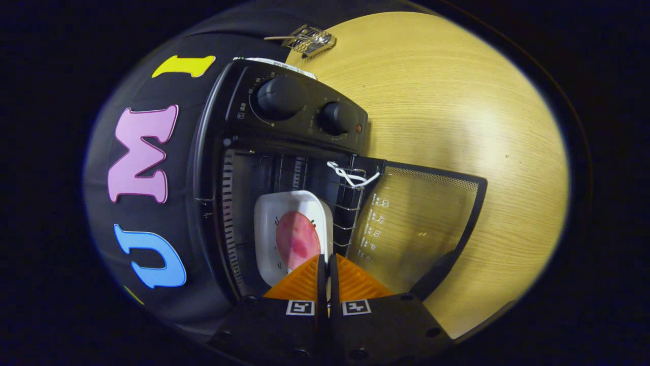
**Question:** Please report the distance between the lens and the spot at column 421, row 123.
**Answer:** 0.171 m

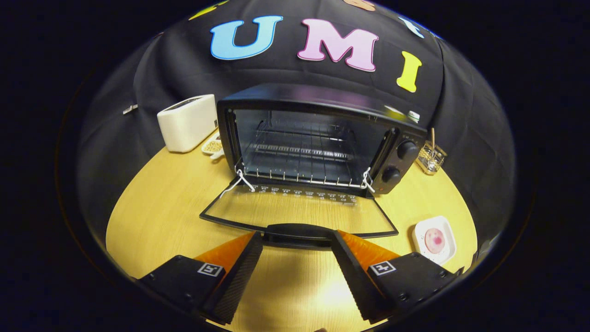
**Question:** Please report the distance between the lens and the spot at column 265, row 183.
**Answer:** 0.302 m

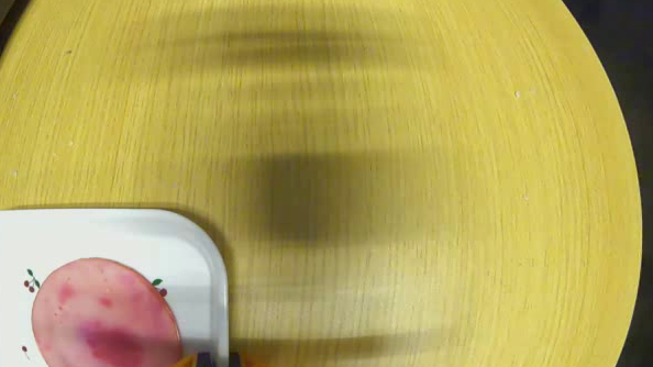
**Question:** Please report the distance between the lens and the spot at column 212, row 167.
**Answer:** 0.157 m

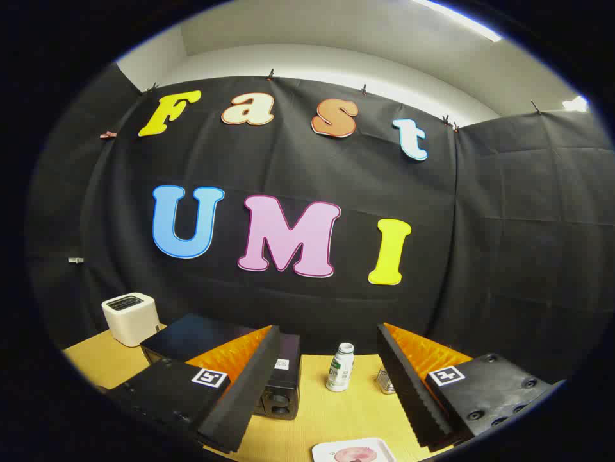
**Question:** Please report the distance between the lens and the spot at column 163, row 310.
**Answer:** 0.697 m

